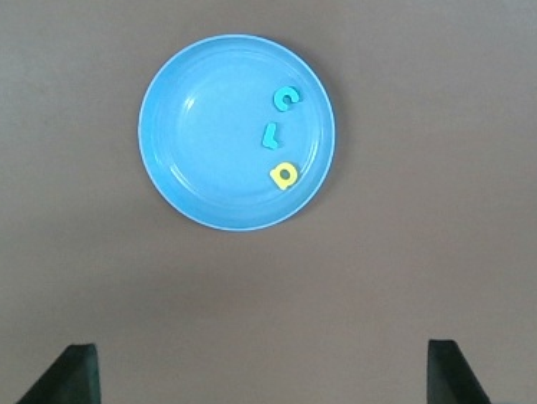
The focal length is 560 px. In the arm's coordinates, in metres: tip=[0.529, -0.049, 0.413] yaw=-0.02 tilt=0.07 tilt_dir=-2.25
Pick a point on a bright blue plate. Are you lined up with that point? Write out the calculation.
Bright blue plate: at (206, 138)
Where the gripper would land: (309, 147)
Gap right in the picture ≈ -0.107 m
Gap up in the picture ≈ 0.010 m
Picture right, in the arm's axes = (cos(yaw), sin(yaw)) = (cos(-0.02), sin(-0.02)) = (1.000, -0.020)
Picture up, in the arm's axes = (-sin(yaw), cos(yaw)) = (0.020, 1.000)
Move = gap right · picture right + gap up · picture up = -0.107 · (1.000, -0.020) + 0.010 · (0.020, 1.000) = (-0.107, 0.012) m
Goal = tip + move = (0.529, -0.049) + (-0.107, 0.012) = (0.422, -0.037) m
Distance to move = √((-0.107)² + 0.012²) = 0.108 m
Lined up (within 0.02 m)? 0.108 ≥ 0.02, so no
